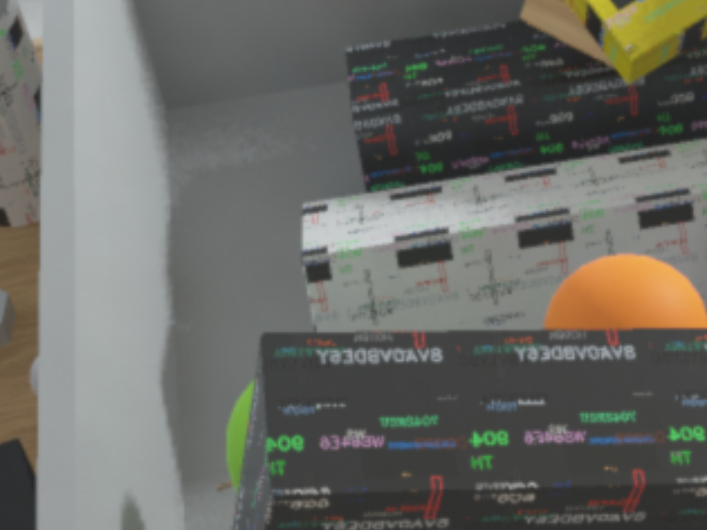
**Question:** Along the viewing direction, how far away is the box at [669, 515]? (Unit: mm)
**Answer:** Around 612 mm

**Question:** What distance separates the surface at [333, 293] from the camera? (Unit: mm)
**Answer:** Around 939 mm

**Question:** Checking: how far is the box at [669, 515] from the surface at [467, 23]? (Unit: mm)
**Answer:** Around 530 mm

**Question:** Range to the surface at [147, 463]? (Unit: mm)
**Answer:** Around 881 mm

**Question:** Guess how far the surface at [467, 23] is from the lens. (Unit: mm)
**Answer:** Around 1098 mm

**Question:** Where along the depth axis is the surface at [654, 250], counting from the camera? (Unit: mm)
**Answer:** Around 934 mm

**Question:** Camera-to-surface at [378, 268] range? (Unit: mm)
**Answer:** Around 935 mm

